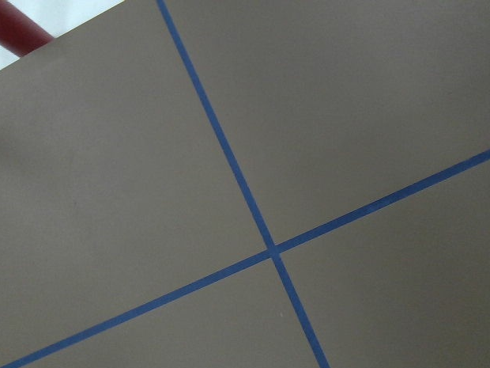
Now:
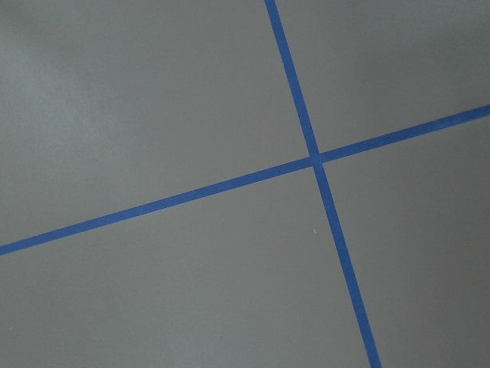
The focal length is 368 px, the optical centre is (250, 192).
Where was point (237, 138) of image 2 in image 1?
[205, 241]
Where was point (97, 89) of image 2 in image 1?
[84, 214]
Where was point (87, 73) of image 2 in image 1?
[75, 202]
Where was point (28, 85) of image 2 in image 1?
[27, 218]
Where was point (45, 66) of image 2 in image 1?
[40, 200]
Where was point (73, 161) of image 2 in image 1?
[68, 278]
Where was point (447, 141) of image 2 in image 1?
[381, 221]
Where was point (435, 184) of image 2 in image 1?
[377, 259]
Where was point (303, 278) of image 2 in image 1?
[278, 360]
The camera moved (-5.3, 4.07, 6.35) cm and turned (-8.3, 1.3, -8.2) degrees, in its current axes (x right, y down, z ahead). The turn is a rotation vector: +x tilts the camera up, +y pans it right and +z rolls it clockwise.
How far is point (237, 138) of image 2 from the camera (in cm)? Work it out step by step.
Same point in image 1: (205, 241)
Lens distortion: small
Without the rotation = (205, 241) rotated by (8.3, -1.3, 8.2) degrees = (194, 180)
Parallax in x = 194 − 237 = -43 px
Pixels from centre = 194 − 250 = -56 px
Depth = (focal length × move right − pixels from centre × move ahead) ÷ parallax = (368 × (-5.3) − (-56) × 6.35) ÷ (-43) = (-1950.4 − (-355.6)) ÷ (-43) = -1594.8 ÷ (-43) = 37.1 cm
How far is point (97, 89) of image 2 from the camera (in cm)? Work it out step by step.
Same point in image 1: (84, 214)
Lens distortion: small
Without the rotation = (84, 214) rotated by (8.3, -1.3, 8.2) degrees = (75, 136)
Parallax in y = 136 − 89 = 47 px
Pixels from centre = 136 − 192 = -56 px
Depth = (focal length × move down − pixels from centre × move ahead) ÷ parallax = (368 × 4.07 − (-56) × 6.35) ÷ 47 = (1497.76 − (-355.6)) ÷ 47 = 1853.36 ÷ 47 = 39.4 cm
